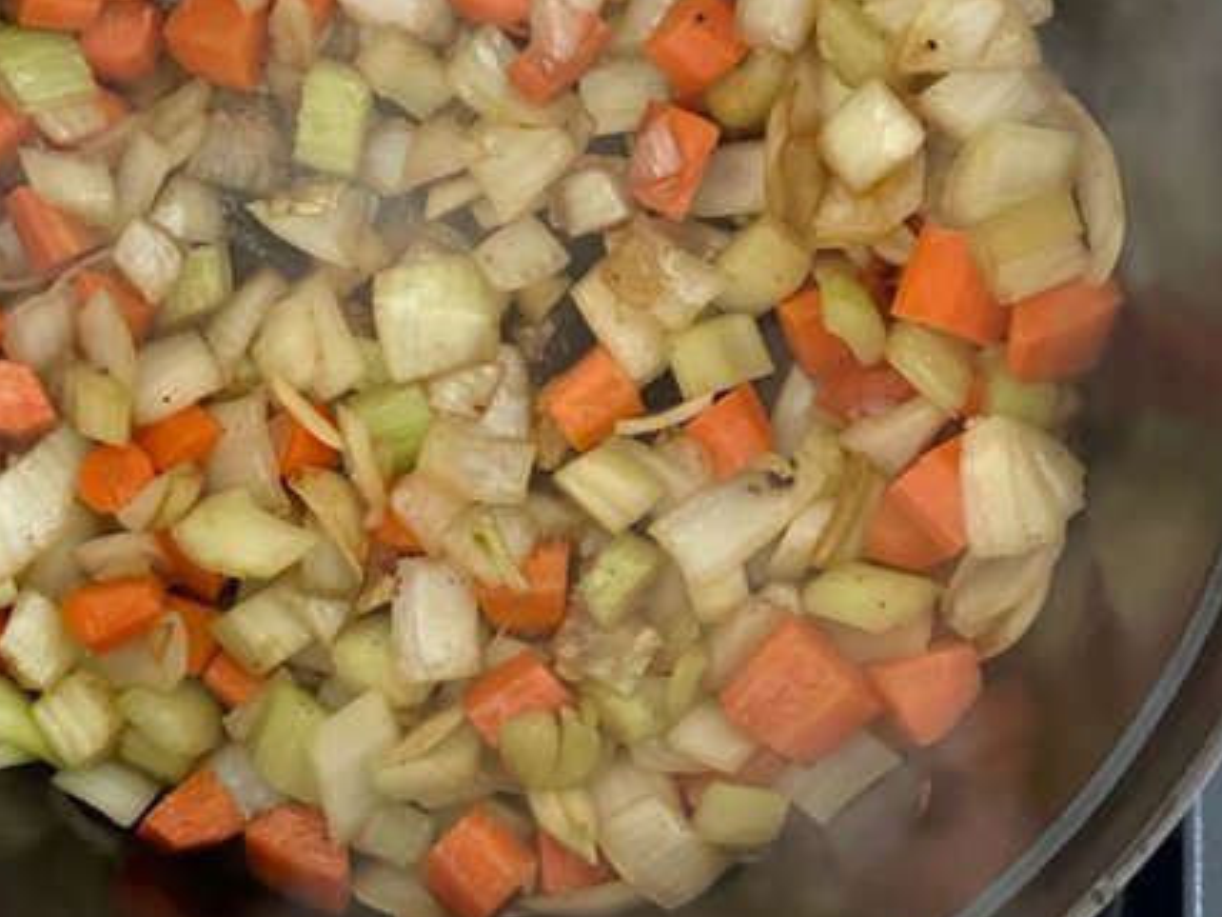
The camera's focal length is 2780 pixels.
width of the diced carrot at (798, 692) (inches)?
around 0.9 inches

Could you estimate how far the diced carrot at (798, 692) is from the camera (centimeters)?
around 48.5 centimeters

